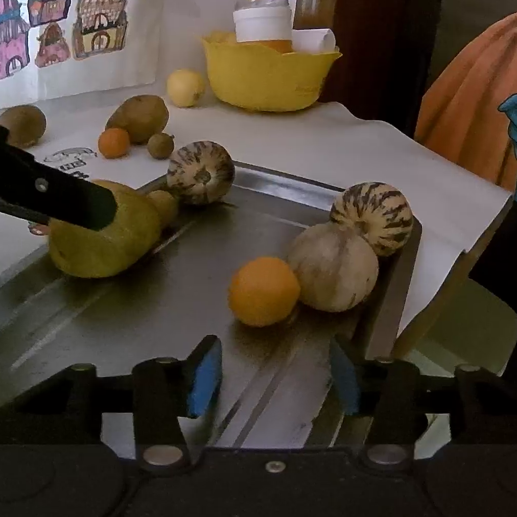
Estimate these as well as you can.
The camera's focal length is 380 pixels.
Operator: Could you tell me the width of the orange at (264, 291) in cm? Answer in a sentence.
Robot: The real-world width of the orange at (264, 291) is close to 3.4 centimetres.
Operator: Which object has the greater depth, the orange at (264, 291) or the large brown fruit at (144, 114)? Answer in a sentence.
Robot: Between the large brown fruit at (144, 114) and the orange at (264, 291), the one that lies farther from the camera is the large brown fruit.
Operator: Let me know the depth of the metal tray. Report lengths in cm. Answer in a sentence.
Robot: From the lens, the metal tray is about 17.6 centimetres away.
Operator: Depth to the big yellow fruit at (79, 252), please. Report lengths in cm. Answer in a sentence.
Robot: The big yellow fruit at (79, 252) lies at roughly 18.4 centimetres from the camera.
